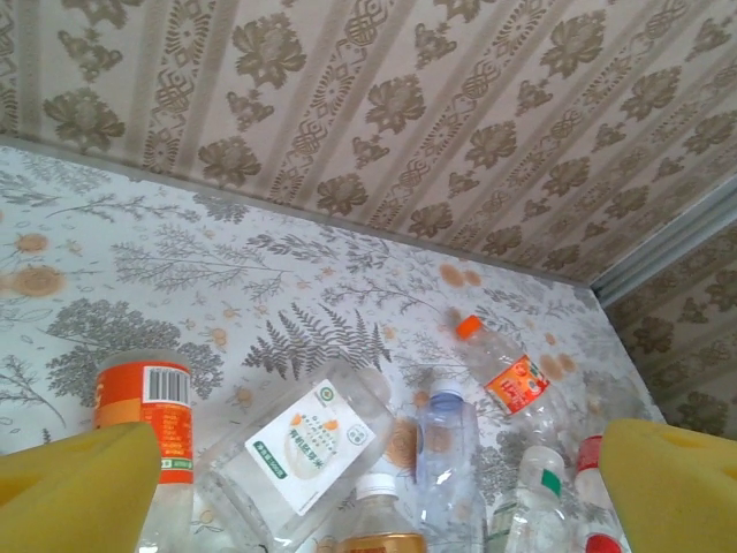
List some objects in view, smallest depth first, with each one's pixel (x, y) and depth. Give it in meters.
- clear plastic bottle: [152, 386]; 0.280 m
- bottle with green label: [278, 477]; 0.293 m
- bottle with gold label: [379, 527]; 0.308 m
- clear plastic bottle: [530, 517]; 0.394 m
- clear plastic bottle: [451, 512]; 0.398 m
- clear plastic bottle: [600, 530]; 0.470 m
- bottle with red label: [590, 486]; 0.472 m
- bottle with red label: [506, 371]; 0.482 m

